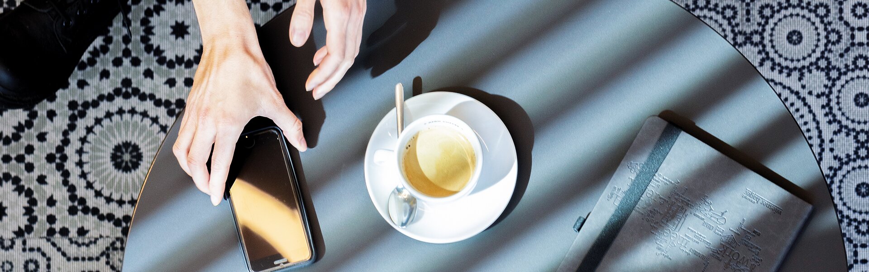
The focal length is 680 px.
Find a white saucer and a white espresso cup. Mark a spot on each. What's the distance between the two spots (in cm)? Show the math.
White saucer: pixel (466, 206), depth ≈ 67.0 cm
White espresso cup: pixel (415, 129), depth ≈ 64.2 cm
Gap in the image plane ≈ 9.0 cm
Depth gap = 67.0 − 64.2 = 2.8 cm
Straight-line distance = √(gap in the image plane² + depth gap²) = √(9.0² + 2.8²) = 9.4 cm
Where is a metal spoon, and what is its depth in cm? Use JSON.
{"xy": [399, 194], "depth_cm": 66.0}
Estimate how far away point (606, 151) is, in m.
0.67
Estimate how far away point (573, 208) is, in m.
0.67
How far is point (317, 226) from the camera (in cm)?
69.2
